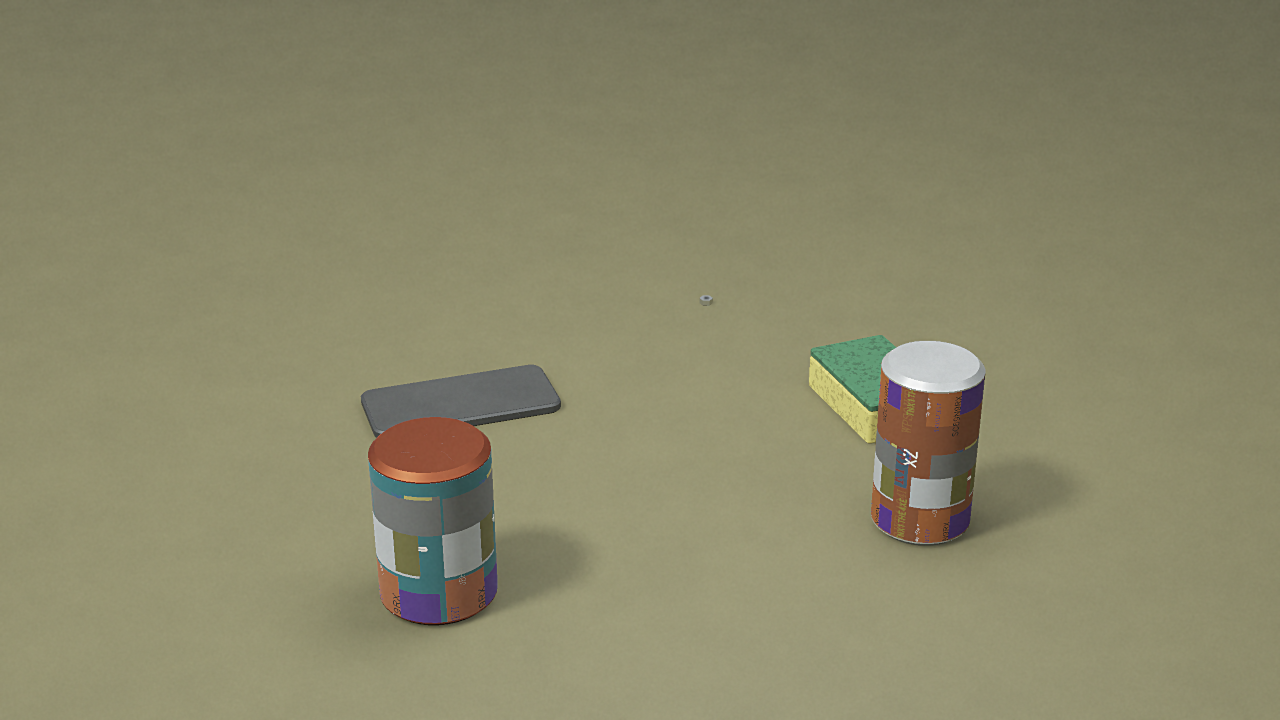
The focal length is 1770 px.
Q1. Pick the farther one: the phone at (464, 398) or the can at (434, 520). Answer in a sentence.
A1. Of the phone at (464, 398) and the can at (434, 520), the more distant from the viewpoint is the phone.

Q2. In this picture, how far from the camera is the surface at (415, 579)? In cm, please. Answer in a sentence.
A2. In this image, the depth of the surface at (415, 579) is roughly 107.1 cm.

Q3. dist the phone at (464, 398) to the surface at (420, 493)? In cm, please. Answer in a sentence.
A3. The distance separating the phone at (464, 398) and the surface at (420, 493) is roughly 28.9 cm.

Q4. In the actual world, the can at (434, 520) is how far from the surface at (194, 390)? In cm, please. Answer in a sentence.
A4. The distance of the can at (434, 520) from the surface at (194, 390) is about 38.1 cm.

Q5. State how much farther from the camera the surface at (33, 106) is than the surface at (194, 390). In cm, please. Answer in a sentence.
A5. The surface at (33, 106) is more remote from the camera than the surface at (194, 390) by 55.8 cm.

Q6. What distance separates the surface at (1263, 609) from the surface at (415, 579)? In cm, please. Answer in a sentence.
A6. The distance of the surface at (1263, 609) from the surface at (415, 579) is about 52.6 cm.

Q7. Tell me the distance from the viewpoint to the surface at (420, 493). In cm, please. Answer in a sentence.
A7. The range from the camera to the surface at (420, 493) is 104.1 cm.

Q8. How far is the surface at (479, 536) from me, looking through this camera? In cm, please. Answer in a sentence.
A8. From the viewpoint of this photo, the surface at (479, 536) is 107.3 cm away.

